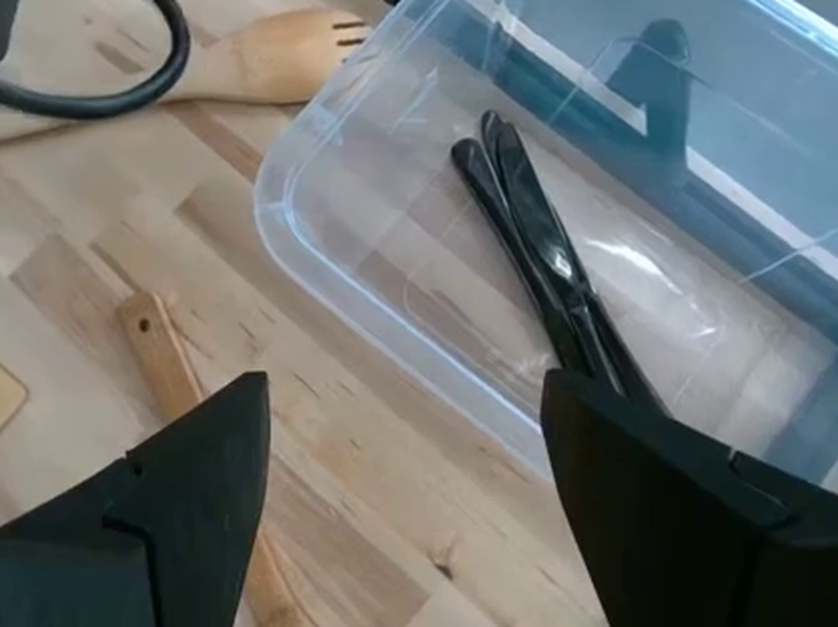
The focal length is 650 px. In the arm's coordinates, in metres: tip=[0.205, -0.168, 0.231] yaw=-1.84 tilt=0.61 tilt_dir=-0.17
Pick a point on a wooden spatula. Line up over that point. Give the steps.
Wooden spatula: pixel (269, 65)
Where the gripper would land: (406, 430)
Gap right in the image: about -0.079 m
Gap up in the image: about 0.214 m
Image right, in the arm's axes = (cos(yaw), sin(yaw)) = (cos(-1.84), sin(-1.84)) = (-0.266, -0.964)
Image up, in the arm's axes = (-sin(yaw), cos(yaw)) = (0.964, -0.266)
Move = gap right * image right + gap up * image up = -0.079 * (-0.266, -0.964) + 0.214 * (0.964, -0.266) = (0.227, 0.019) m
New position = tip + move = (0.205, -0.168) + (0.227, 0.019) = (0.432, -0.149) m
Distance to move = sqrt(0.227^2 + 0.019^2) = 0.228 m
Lined up before moving (within 0.02 m)? 0.228 >= 0.02, so no
